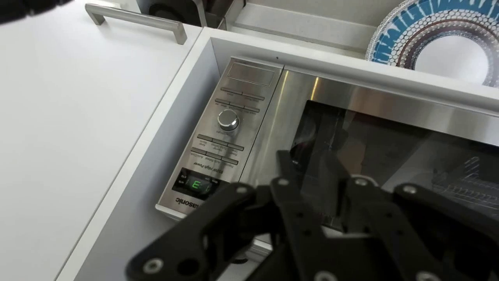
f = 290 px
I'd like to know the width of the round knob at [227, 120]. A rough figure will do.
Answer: approximately 29 mm
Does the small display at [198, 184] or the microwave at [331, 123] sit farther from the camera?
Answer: the microwave
